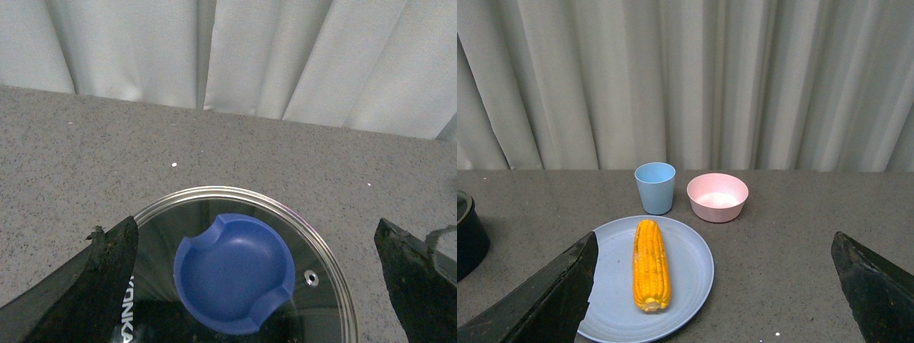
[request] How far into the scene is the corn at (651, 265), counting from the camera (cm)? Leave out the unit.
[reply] 38.6
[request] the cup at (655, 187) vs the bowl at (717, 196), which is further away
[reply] bowl
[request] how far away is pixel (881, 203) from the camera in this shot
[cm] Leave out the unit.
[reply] 58.8
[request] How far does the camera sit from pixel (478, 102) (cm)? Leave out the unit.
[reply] 62.8
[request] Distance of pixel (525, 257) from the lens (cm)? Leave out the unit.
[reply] 47.0
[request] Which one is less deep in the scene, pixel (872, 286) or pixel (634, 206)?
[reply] pixel (872, 286)
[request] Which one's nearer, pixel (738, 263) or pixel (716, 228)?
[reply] pixel (738, 263)
